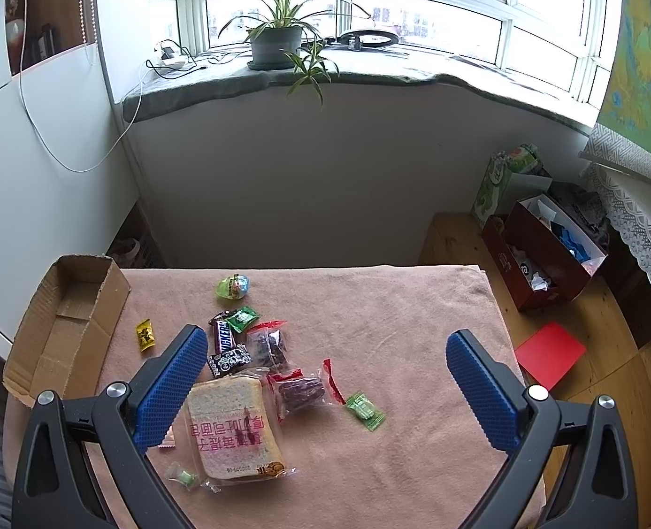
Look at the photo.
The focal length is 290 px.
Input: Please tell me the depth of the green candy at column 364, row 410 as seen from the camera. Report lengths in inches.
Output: 11.5 inches
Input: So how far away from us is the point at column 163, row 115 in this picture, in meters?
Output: 0.590 meters
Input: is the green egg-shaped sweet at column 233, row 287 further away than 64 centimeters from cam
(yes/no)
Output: no
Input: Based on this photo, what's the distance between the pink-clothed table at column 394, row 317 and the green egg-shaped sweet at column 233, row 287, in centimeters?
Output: 22.0 centimeters
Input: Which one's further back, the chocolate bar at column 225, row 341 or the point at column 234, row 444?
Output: the chocolate bar at column 225, row 341
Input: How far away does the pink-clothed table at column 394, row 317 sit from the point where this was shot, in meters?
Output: 0.372 meters
